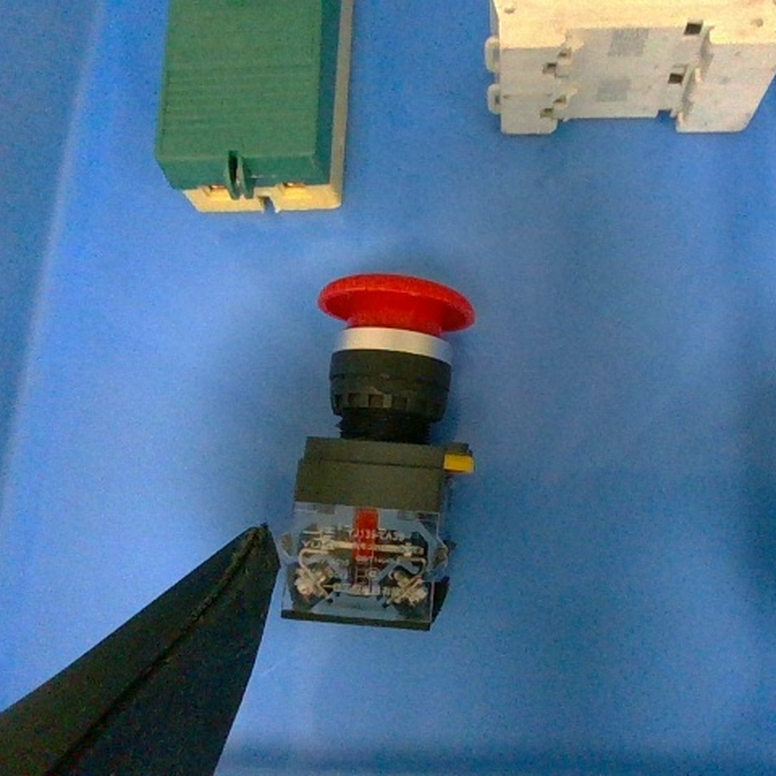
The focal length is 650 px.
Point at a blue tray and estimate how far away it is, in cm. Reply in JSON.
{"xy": [679, 406], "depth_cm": 17.4}
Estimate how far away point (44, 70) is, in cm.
19.0
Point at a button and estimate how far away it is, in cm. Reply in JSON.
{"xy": [375, 461], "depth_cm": 14.1}
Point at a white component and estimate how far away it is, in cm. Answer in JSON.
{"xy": [639, 67], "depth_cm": 17.1}
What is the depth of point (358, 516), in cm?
13.7
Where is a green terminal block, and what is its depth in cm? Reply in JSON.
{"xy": [254, 97], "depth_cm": 16.6}
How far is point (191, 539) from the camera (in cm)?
17.0
